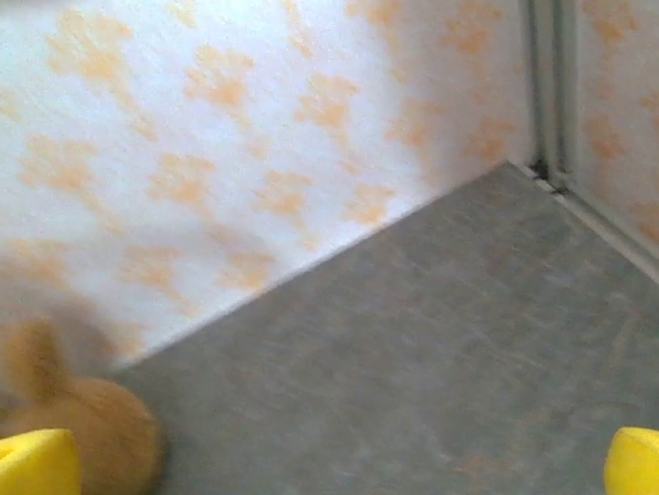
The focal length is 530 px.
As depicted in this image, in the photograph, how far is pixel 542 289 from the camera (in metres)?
0.448

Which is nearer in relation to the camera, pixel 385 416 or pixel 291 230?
pixel 385 416

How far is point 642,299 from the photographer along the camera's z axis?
0.412 m

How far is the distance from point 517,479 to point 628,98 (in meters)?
0.312

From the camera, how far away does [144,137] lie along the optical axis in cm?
42.1

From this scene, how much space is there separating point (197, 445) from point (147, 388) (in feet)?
0.321

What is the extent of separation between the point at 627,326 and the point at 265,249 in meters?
0.330

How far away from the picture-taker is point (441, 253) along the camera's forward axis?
0.512m

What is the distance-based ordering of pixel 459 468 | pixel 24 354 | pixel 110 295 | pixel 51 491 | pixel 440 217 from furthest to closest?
pixel 440 217
pixel 110 295
pixel 24 354
pixel 459 468
pixel 51 491

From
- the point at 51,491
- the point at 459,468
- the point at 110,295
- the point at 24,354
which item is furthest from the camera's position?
the point at 110,295

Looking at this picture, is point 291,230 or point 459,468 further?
point 291,230

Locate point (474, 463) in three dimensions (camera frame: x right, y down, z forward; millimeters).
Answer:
(105, 156, 374)

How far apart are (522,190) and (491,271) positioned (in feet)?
0.352

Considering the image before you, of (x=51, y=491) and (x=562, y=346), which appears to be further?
(x=562, y=346)

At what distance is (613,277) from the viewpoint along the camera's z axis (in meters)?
0.432

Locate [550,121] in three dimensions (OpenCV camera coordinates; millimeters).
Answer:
(220, -125, 517)

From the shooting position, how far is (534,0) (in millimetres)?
440

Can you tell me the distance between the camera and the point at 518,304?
447mm

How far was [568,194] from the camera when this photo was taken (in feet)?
1.745

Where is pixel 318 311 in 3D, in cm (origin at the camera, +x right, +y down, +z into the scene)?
(-1.1, 6.3, 51.7)

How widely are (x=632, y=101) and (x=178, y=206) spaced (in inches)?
15.44

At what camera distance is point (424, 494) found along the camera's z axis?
0.371 metres

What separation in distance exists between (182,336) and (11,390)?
17.2 cm
